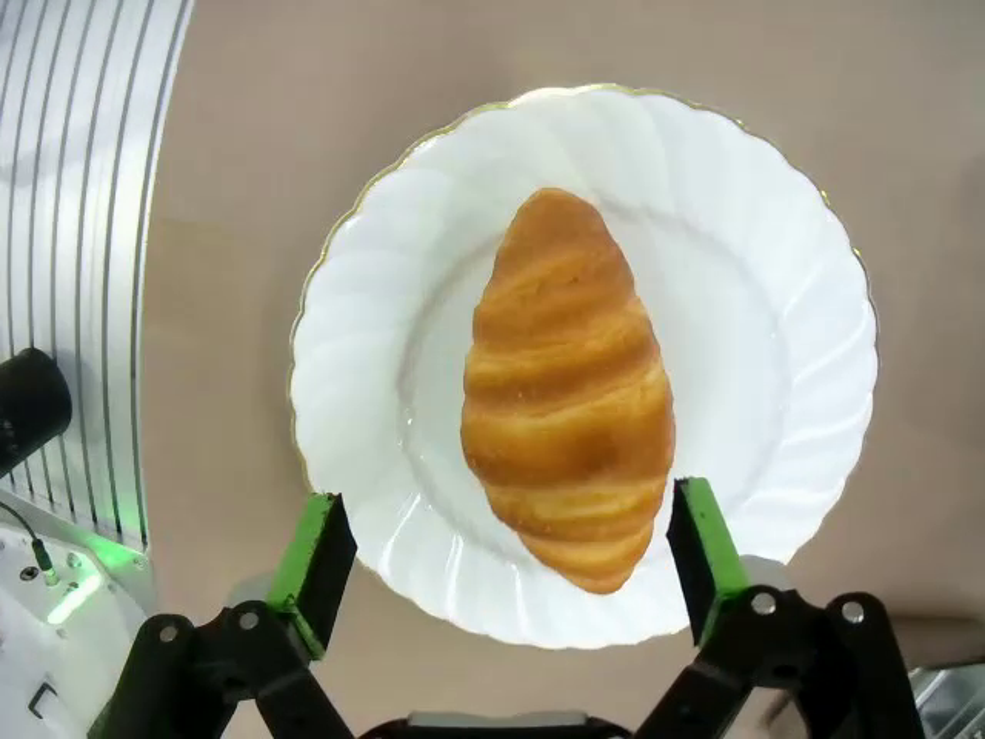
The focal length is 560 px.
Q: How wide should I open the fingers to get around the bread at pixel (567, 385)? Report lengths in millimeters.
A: From the image, the width of the bread at pixel (567, 385) is estimated at 63 millimeters.
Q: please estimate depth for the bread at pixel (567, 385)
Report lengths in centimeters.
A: The camera sees the bread at pixel (567, 385) at a depth of 15.4 centimeters.
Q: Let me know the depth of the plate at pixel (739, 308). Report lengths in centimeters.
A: The distance from the camera to the plate at pixel (739, 308) is 18.0 centimeters.
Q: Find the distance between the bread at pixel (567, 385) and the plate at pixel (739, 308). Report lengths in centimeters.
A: The distance separating the bread at pixel (567, 385) and the plate at pixel (739, 308) is roughly 7.5 centimeters.
